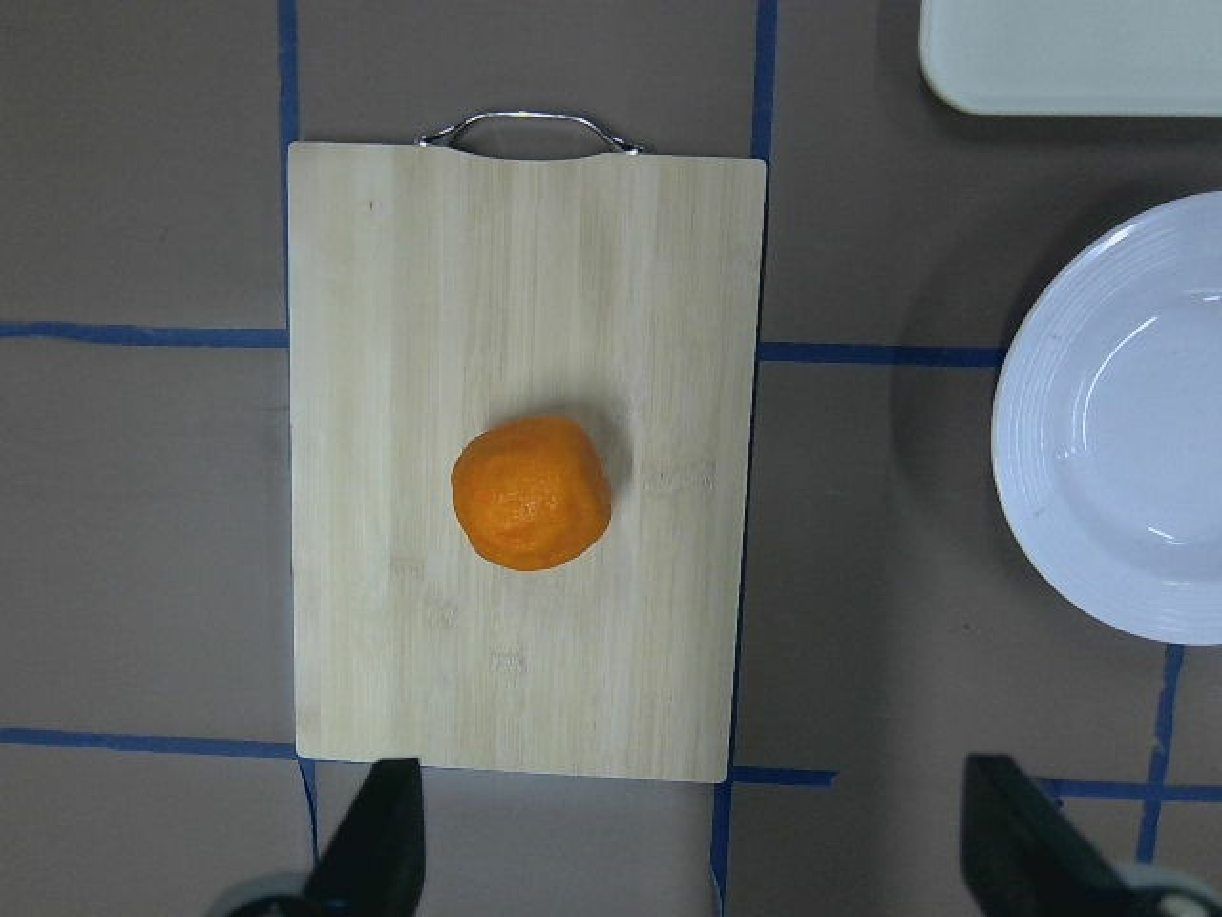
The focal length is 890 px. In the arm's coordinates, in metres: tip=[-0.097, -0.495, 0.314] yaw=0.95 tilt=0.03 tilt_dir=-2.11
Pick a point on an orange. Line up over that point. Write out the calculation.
Orange: at (531, 495)
Going straight down, the gripper lands at: (664, 500)
Error right in the picture ≈ -0.061 m
Error up in the picture ≈ 0.015 m
Picture right, in the arm's axes = (cos(yaw), sin(yaw)) = (cos(0.95), sin(0.95)) = (0.582, 0.813)
Picture up, in the arm's axes = (-sin(yaw), cos(yaw)) = (-0.813, 0.582)
Move = error right · picture right + error up · picture up = -0.061 · (0.582, 0.813) + 0.015 · (-0.813, 0.582) = (-0.048, -0.041) m
New position = tip + move = (-0.097, -0.495) + (-0.048, -0.041) = (-0.145, -0.536) m
Distance to move = √((-0.048)² + (-0.041)²) = 0.063 m
Lined up before the move (within 0.02 m)? 0.063 ≥ 0.02, so no
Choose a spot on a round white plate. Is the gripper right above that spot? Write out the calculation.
Round white plate: at (1110, 390)
Going straight down, the gripper lands at: (664, 500)
Error right in the picture ≈ 0.229 m
Error up in the picture ≈ 0.052 m
Picture right, in the arm's axes = (cos(yaw), sin(yaw)) = (cos(0.95), sin(0.95)) = (0.582, 0.813)
Picture up, in the arm's axes = (-sin(yaw), cos(yaw)) = (-0.813, 0.582)
Move = error right · picture right + error up · picture up = 0.229 · (0.582, 0.813) + 0.052 · (-0.813, 0.582) = (0.091, 0.216) m
New position = tip + move = (-0.097, -0.495) + (0.091, 0.216) = (-0.006, -0.279) m
Distance to move = √(0.091² + 0.216²) = 0.234 m
Lined up (within 0.02 m)? 0.234 ≥ 0.02, so no
